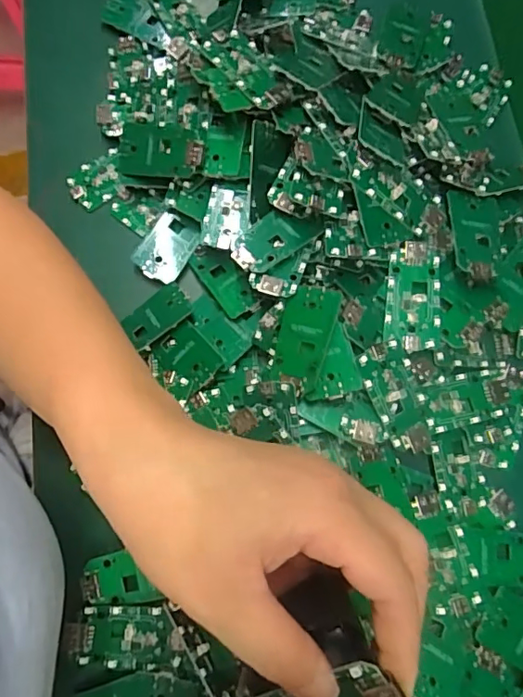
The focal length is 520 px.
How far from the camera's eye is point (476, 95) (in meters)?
0.371

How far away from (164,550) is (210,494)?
0.069 feet

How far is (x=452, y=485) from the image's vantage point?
29.6cm

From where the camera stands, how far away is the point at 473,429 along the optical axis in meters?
0.302

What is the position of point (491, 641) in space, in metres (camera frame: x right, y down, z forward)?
(0.126, 0.160, 0.275)

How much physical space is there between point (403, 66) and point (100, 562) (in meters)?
0.368

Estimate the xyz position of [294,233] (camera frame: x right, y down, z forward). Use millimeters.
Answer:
(20, -69, 310)

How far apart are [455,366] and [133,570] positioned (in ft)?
0.723

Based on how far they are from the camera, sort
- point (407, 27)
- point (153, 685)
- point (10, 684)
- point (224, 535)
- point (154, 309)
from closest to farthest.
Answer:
point (224, 535), point (10, 684), point (153, 685), point (154, 309), point (407, 27)

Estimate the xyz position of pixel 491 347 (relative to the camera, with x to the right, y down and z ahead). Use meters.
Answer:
(0.145, -0.001, 0.321)

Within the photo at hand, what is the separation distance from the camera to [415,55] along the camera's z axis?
0.358 metres

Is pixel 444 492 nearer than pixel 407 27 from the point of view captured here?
Yes

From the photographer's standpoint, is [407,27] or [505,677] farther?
[407,27]

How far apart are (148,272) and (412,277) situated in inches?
6.48

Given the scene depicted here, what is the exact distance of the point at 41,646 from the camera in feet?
0.617

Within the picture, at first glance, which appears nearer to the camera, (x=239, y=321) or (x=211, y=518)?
(x=211, y=518)

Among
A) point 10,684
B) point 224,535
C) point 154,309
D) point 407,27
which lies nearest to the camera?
point 224,535

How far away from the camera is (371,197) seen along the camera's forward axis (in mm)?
301

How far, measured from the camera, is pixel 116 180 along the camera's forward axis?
35.5 centimetres

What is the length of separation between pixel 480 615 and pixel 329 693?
0.153 metres

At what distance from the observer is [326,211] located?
297 millimetres

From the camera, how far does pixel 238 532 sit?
0.501ft

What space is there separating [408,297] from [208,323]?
0.123m
